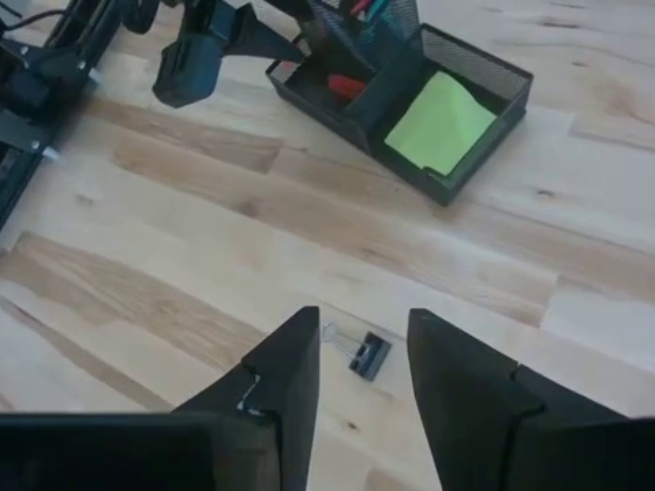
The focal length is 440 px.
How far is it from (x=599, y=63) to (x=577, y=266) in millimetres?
174

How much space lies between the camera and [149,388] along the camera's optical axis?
391 mm

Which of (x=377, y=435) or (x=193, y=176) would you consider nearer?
(x=377, y=435)

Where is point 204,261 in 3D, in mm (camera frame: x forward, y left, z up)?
(414, 116, -15)

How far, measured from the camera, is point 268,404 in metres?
0.06

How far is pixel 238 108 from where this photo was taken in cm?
45.4

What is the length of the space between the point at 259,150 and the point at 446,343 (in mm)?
376

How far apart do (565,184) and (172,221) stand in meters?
0.35

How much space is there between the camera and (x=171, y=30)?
516 mm

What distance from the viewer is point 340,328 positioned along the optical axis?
360mm

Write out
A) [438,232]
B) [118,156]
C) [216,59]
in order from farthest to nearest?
1. [118,156]
2. [438,232]
3. [216,59]

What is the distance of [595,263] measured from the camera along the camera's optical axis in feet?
1.06

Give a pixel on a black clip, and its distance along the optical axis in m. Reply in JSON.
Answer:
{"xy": [370, 358], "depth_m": 0.338}

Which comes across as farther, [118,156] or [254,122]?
[118,156]

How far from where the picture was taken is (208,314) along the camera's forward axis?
15.59 inches

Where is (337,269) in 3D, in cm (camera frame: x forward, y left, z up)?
(37.5, -0.8, -2.0)

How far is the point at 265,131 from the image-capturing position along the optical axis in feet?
1.43

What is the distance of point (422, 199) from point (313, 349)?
11.94 inches
